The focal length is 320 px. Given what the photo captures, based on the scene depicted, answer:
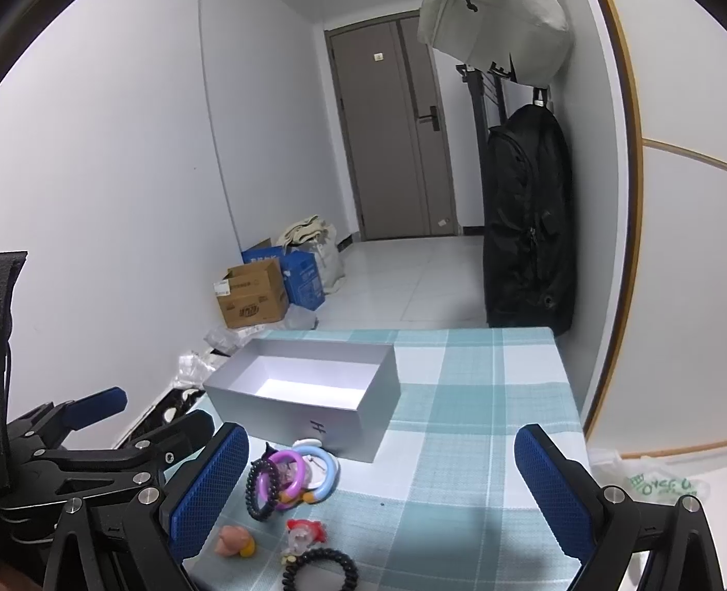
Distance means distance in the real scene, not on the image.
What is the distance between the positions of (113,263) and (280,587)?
1105mm

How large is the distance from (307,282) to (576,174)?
1.280 metres

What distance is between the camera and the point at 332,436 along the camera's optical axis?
0.242 meters

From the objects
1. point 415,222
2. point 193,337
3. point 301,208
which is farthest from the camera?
point 415,222

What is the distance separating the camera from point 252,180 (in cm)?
153.3

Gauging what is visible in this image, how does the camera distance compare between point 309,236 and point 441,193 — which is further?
point 441,193

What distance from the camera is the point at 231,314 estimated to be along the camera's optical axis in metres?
1.245

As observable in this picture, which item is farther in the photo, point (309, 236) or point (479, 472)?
point (309, 236)

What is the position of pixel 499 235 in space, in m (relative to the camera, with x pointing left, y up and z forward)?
(-0.223, 0.104, 0.492)

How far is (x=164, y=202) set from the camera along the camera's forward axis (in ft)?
3.371

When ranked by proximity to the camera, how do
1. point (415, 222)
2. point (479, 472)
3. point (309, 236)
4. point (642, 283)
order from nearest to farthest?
point (479, 472) < point (642, 283) < point (309, 236) < point (415, 222)

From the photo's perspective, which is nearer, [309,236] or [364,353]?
[364,353]

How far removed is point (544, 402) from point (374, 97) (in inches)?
102.15

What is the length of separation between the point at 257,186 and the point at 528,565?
178.0 cm

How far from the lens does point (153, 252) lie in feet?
3.270

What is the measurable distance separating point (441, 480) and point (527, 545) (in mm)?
87

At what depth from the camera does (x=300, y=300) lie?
4.854 ft

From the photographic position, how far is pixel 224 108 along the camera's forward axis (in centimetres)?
127.3

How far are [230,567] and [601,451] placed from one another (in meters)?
0.598

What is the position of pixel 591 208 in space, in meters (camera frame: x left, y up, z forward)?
(-0.327, 0.139, 0.366)

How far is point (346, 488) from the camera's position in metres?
0.220

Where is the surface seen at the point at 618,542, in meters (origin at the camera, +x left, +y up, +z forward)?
(-0.054, -0.050, 0.034)

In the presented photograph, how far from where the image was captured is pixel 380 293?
5.472ft
